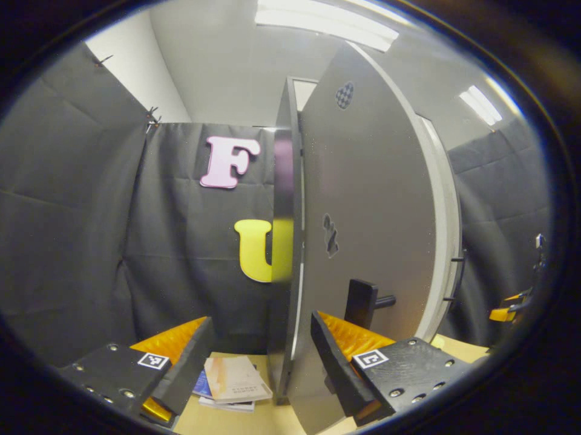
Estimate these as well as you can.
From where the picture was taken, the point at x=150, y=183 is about 29.8 in away.
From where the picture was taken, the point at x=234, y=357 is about 22.7 in away.
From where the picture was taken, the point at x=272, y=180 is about 39.0 in away.
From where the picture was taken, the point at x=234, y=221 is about 34.5 in away.
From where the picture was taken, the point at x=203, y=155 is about 35.4 in away.
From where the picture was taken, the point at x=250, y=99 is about 76.6 in away.
